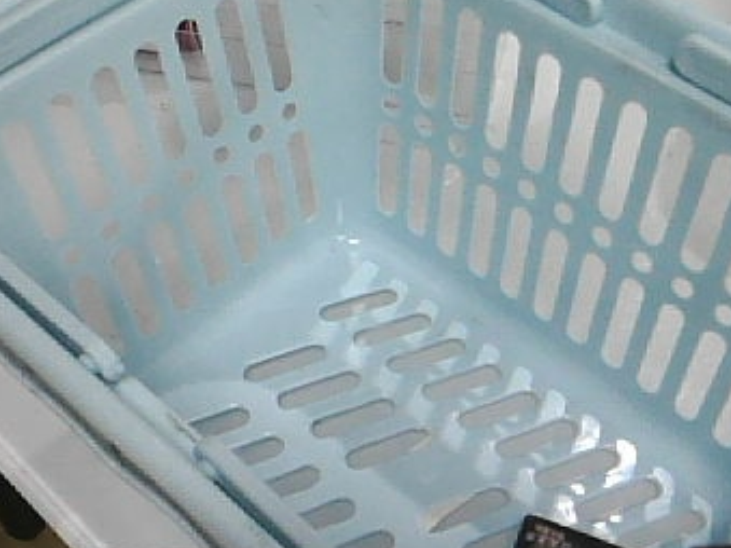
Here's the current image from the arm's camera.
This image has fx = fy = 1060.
The photo places the surface at (1, 55) at a depth of 35.0 cm.
Of the two, the surface at (716, 238) and the surface at (272, 108), the one nearest the camera is the surface at (716, 238).
The camera sees the surface at (676, 201) at a depth of 37.2 cm.
In this image, the depth of the surface at (421, 5) is roughly 41.5 cm.
The distance from the camera to the surface at (423, 9) comes out to 41.6 cm.
The surface at (67, 236) lies at roughly 40.3 cm from the camera.
